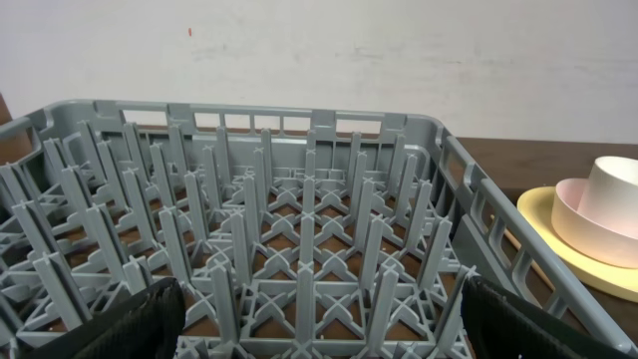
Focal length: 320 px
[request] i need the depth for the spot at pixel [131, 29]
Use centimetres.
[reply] Close to 51.5 cm.
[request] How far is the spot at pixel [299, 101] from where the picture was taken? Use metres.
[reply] Roughly 0.581 m from the viewpoint.
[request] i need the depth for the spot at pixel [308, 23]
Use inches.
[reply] Maybe 20.4 in.
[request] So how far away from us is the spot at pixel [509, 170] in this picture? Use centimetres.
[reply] Estimated at 52.5 cm.
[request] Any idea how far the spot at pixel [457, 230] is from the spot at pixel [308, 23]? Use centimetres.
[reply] ~39.2 cm
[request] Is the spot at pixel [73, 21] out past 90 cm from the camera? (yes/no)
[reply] No
